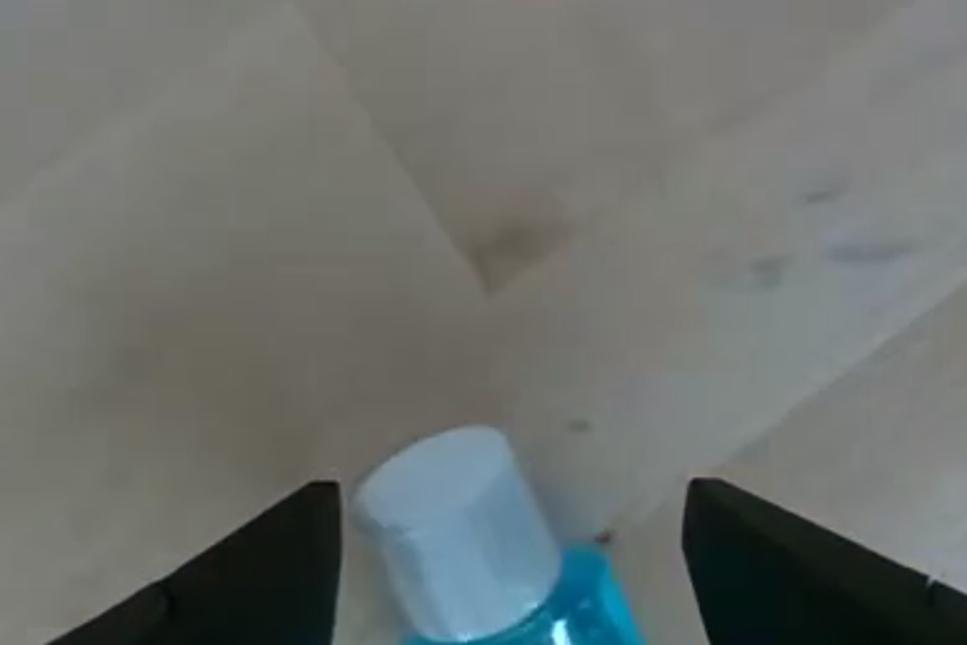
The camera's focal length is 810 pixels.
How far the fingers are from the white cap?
Around 1.7 cm.
